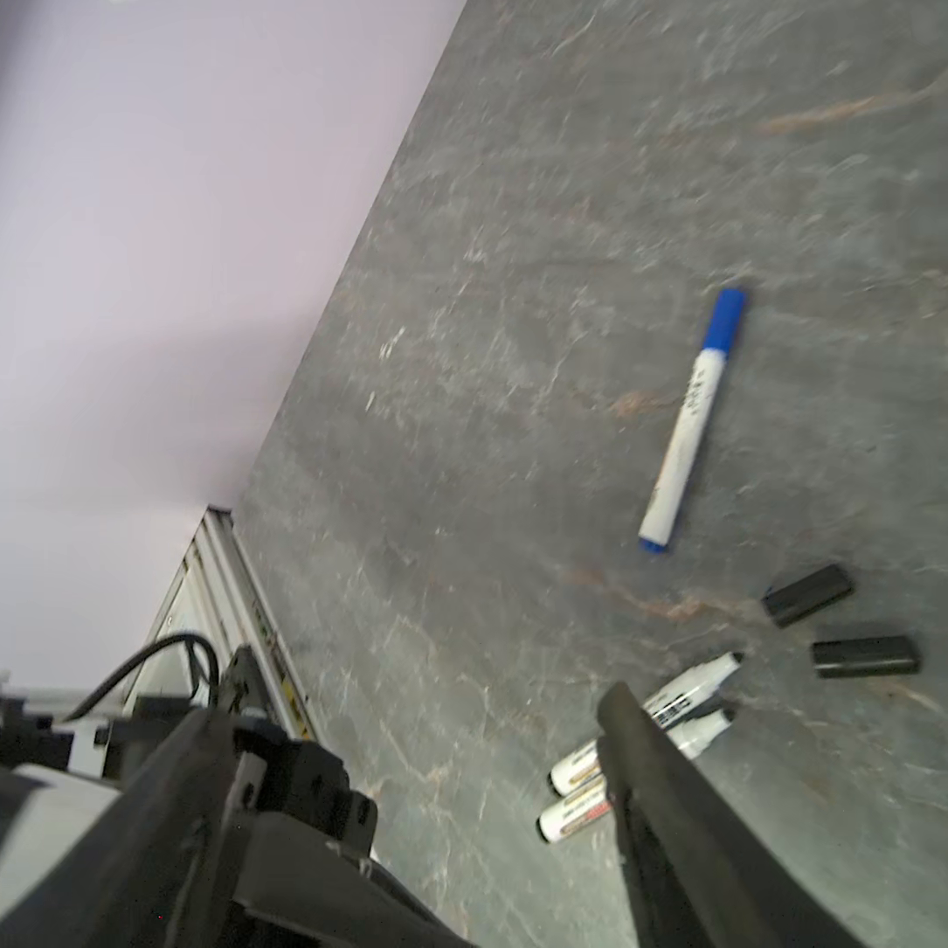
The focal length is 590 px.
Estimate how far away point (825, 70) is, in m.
0.32
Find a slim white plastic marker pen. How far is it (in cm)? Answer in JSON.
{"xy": [730, 301], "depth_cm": 31.8}
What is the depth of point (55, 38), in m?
0.51
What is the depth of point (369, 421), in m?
0.56
